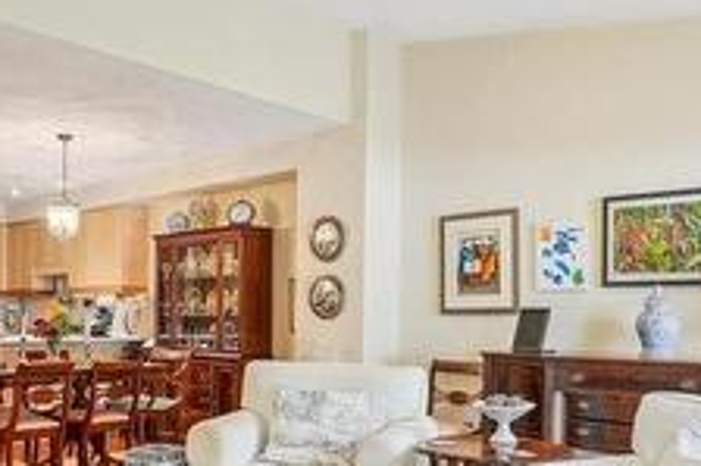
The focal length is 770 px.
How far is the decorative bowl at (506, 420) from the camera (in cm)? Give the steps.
Endpoints: (504, 394), (504, 453)
True span ≈ 23.5 cm
Span in the image = 453 − 394 = 59 px
Distance from the camera = focal length × true span ÷ span in the image = 770 × 23.5 ÷ 59 = 306.7 cm
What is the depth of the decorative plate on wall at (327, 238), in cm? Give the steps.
Endpoints: (327, 214), (327, 263)
True span ≈ 32.1 cm
Span in the image = 263 − 214 = 49 px
Distance from the camera = focal length × true span ÷ span in the image = 770 × 32.1 ÷ 49 = 504.4 cm
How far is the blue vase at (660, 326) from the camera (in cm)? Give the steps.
Endpoints: (652, 288), (669, 356)
True span ≈ 35.4 cm
Span in the image = √((669 − 652)² + (356 − 288)²) = 70 px
Distance from the camera = focal length × true span ÷ span in the image = 770 × 35.4 ÷ 70 = 389.4 cm
